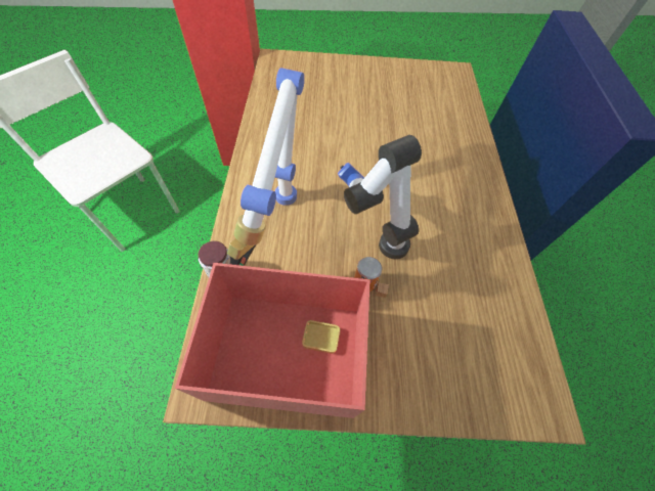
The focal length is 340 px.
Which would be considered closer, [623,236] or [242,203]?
[242,203]

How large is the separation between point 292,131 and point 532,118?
1.223 m

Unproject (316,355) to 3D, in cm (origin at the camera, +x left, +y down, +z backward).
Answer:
(3.1, 31.4, -96.8)

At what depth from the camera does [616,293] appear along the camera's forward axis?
1.983m

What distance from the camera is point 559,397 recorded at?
0.941 meters

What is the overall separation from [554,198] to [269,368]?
130.7cm

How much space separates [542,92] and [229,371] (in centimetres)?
171.6

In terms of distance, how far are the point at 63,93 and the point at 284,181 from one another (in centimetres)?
132.3

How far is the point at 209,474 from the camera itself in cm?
145.0

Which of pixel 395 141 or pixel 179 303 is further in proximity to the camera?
pixel 179 303

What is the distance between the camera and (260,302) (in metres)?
1.042

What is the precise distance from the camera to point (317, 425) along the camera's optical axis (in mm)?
880

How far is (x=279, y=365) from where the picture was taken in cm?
94.9

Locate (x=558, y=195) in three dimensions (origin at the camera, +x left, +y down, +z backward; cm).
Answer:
(-94.0, -20.2, -137.9)

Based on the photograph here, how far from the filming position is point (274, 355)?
96.3cm

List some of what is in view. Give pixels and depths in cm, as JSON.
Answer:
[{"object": "tray", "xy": [320, 337], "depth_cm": 99.2}, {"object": "can", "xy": [368, 270], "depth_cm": 99.5}]

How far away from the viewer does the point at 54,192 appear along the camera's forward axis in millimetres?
2179
